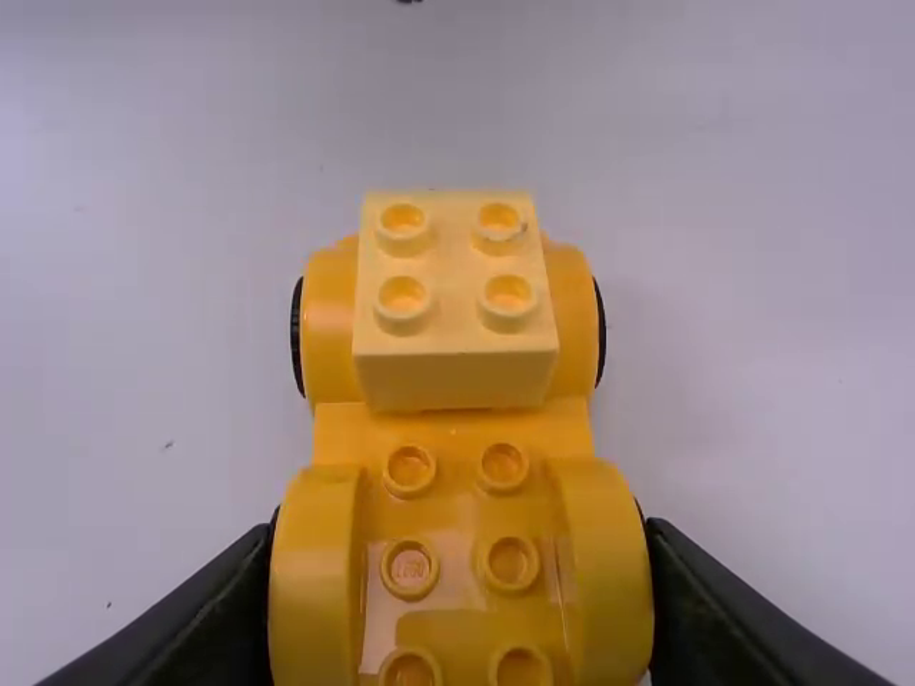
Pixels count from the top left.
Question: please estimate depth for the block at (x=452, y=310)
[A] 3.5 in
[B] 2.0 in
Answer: [A]

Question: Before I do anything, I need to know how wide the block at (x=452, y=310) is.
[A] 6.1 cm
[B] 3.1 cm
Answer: [B]

